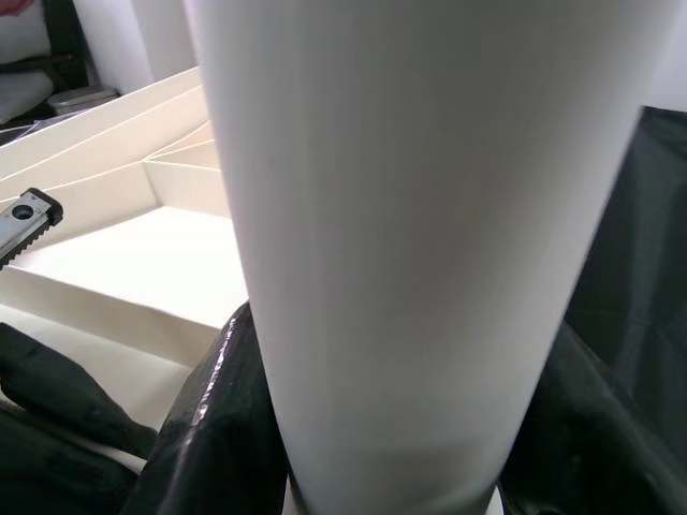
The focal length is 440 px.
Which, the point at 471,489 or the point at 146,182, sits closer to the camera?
the point at 471,489

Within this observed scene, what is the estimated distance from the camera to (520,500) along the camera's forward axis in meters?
0.062

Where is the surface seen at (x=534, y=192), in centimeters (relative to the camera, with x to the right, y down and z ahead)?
(1.9, -0.6, 4.5)

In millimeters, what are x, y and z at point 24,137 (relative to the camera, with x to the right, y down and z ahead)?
(-228, -81, 307)

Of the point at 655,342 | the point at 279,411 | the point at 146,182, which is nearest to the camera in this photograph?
the point at 279,411

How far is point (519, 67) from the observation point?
38mm

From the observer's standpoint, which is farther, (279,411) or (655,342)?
(655,342)

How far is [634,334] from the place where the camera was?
0.228 meters

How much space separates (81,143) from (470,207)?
13.74 inches

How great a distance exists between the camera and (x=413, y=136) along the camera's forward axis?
40 millimetres

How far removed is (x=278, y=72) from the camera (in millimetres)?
39

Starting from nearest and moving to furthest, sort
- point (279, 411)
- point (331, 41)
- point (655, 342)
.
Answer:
point (331, 41), point (279, 411), point (655, 342)

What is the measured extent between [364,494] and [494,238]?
38mm

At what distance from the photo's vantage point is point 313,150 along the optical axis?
0.042 metres

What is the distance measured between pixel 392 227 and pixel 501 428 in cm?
3.1

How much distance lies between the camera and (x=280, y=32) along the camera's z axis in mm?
38

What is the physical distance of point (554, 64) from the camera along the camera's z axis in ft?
0.125

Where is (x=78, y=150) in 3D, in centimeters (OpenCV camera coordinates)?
(-19.0, -7.3, 31.0)

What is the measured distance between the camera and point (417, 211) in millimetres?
44

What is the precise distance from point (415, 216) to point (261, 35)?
22 millimetres

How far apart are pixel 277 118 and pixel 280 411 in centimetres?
3.9

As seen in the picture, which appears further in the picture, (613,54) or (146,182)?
(146,182)
